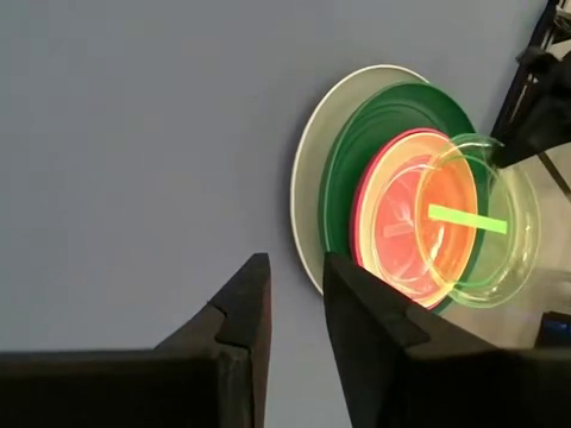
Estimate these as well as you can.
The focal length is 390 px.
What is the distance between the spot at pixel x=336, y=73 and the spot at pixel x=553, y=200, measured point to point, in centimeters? Estimated: 290.5 cm.
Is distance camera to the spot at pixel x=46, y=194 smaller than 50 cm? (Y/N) Y
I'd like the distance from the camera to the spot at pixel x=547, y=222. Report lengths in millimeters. It's about 2690 mm away.
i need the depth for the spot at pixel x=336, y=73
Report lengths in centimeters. Close to 38.1 cm.
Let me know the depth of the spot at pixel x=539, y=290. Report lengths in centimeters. Its depth is about 267.3 cm.
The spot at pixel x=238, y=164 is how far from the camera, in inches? Looks like 12.8 in.
